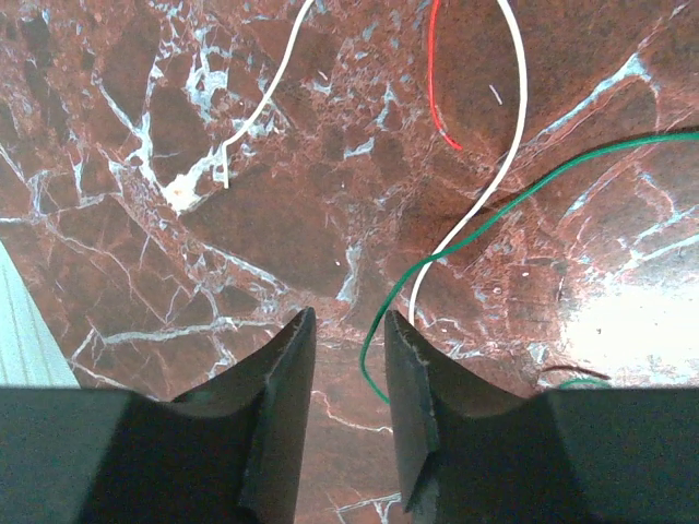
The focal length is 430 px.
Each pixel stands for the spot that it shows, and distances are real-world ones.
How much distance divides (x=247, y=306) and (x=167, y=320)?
0.218 feet

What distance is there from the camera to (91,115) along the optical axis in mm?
226

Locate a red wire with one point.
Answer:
(430, 83)

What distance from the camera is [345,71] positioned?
16.2 cm

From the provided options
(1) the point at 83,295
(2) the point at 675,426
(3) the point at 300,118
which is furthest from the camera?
(1) the point at 83,295

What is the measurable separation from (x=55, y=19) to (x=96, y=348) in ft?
0.682

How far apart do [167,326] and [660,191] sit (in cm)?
25.2

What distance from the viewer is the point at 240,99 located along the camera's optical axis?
185 mm

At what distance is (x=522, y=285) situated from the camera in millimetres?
161

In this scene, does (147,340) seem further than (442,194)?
Yes

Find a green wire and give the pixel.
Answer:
[489,223]

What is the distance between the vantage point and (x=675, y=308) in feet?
0.465

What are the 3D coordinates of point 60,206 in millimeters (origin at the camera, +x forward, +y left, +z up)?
(265, 181, 35)

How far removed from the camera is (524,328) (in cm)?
16.6

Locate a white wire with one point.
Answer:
[511,156]

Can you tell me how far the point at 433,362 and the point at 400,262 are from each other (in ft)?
0.266

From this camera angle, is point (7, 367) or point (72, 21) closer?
point (72, 21)

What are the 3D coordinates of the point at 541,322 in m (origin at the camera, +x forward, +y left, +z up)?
(0.163, -0.073, -0.023)

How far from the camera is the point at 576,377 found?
0.537ft

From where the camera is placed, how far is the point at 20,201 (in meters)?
0.282
